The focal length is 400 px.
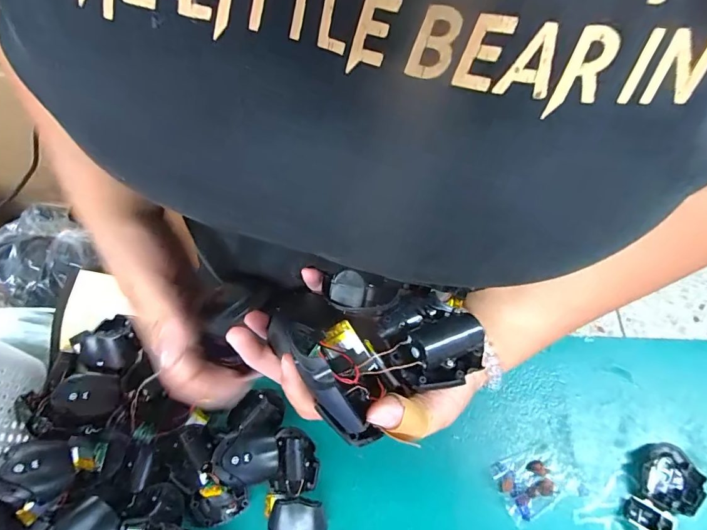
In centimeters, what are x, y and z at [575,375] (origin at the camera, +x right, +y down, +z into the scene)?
(24.4, 12.5, 46.0)

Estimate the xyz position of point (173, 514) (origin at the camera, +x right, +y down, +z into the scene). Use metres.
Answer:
(-0.169, 0.234, 0.354)

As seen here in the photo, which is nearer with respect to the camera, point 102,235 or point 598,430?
point 102,235

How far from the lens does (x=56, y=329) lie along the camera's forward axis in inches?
16.99

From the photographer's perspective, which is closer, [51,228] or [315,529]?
[315,529]

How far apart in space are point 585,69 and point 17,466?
435mm

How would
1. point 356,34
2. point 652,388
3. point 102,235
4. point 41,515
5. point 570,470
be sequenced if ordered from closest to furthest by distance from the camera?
point 356,34, point 102,235, point 41,515, point 570,470, point 652,388

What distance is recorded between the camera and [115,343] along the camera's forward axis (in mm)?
404

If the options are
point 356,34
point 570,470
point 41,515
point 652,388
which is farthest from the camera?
point 652,388

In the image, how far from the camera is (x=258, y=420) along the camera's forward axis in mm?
397

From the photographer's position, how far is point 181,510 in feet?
1.174

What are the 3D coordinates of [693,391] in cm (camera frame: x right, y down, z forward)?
(36.5, 13.9, 45.7)

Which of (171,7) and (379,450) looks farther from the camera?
(379,450)

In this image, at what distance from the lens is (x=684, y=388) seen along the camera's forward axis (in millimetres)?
458

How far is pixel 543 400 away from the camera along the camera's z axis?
0.447 metres

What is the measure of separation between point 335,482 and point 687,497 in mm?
338

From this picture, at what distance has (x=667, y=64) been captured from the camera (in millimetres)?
114

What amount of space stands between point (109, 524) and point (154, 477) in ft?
0.172

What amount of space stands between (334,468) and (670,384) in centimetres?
37.8

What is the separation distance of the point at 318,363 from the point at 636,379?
17.18 inches

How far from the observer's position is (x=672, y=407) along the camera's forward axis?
449 millimetres

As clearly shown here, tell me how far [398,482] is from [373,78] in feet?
1.291

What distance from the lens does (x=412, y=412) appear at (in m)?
0.194
